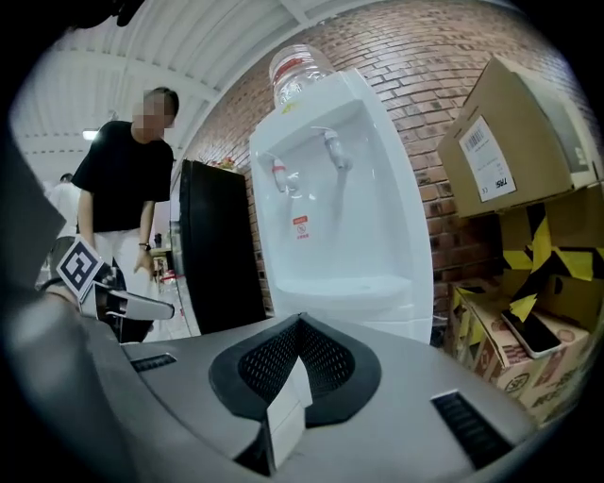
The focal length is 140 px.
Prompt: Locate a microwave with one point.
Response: I don't see a microwave.

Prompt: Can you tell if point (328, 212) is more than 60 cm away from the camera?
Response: No.

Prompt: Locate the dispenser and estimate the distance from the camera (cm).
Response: (329, 198), 26.4 cm

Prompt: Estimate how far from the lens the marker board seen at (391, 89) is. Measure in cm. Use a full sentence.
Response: I can't see the marker board here.

